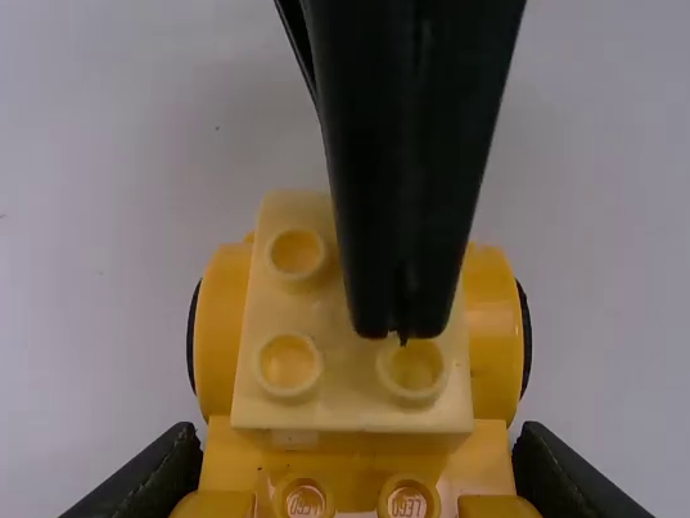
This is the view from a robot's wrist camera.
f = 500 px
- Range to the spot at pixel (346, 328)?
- 7.4 centimeters
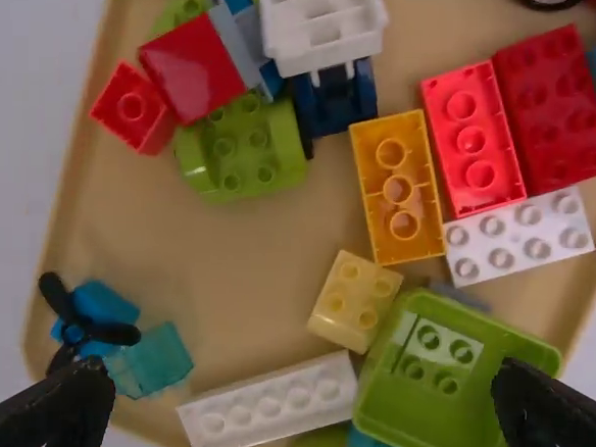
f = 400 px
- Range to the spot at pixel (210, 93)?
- 16.2 centimeters
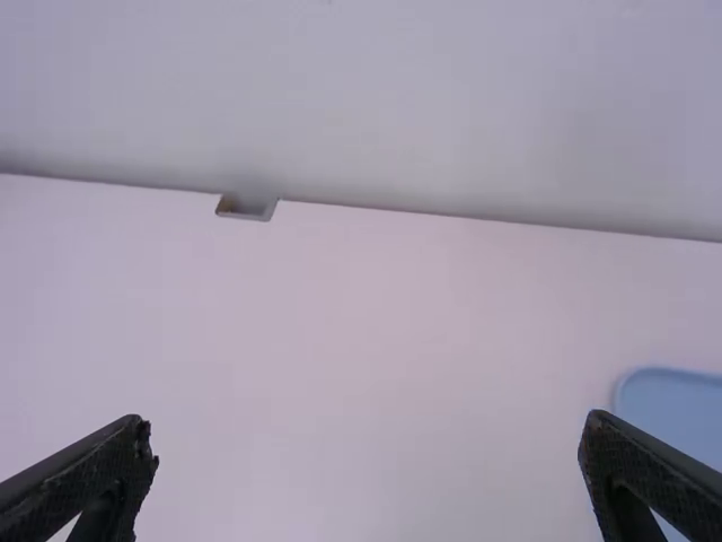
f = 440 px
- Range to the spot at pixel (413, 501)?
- 31.2 centimeters
